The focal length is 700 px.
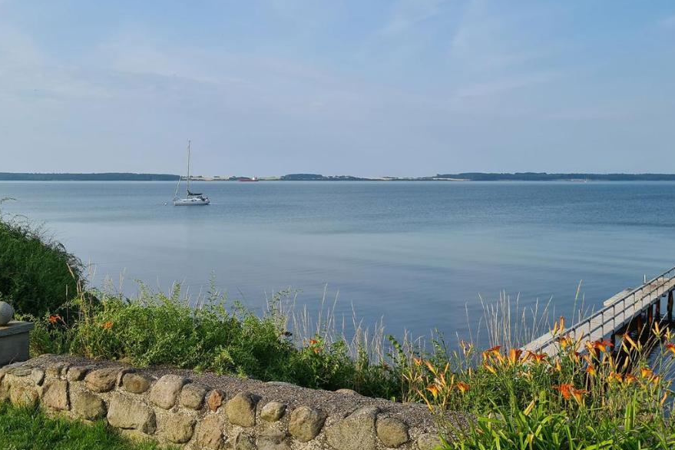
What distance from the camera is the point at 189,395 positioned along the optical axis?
16.8 feet

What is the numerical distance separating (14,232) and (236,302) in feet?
28.9

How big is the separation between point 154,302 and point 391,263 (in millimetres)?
22610

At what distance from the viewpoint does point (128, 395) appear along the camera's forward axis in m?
5.41

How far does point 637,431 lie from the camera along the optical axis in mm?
3731

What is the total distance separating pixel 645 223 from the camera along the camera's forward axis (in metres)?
59.2

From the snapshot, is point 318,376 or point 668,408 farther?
point 318,376

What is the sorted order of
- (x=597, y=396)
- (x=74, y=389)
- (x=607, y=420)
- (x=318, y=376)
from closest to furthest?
(x=607, y=420)
(x=597, y=396)
(x=74, y=389)
(x=318, y=376)

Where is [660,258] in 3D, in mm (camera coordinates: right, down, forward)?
(15293, 1623, 34497)

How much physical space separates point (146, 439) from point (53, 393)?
3.46ft

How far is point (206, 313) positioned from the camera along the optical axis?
7.21m

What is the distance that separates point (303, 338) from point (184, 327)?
2445 mm

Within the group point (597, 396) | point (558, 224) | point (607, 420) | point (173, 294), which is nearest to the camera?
point (607, 420)

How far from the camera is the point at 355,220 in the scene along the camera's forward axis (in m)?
62.0

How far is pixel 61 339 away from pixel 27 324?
739mm

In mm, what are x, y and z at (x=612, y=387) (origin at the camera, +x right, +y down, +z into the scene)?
(1612, 959, 4217)

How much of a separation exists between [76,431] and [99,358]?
34.4 inches

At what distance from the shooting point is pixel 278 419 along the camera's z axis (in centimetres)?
475

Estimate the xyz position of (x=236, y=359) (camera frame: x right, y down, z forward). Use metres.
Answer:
(-0.94, 1.25, 6.44)

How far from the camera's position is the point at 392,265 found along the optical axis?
2931 cm

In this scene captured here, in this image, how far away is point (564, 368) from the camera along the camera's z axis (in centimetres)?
517

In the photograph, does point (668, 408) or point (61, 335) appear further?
point (61, 335)

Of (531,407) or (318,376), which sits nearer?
(531,407)
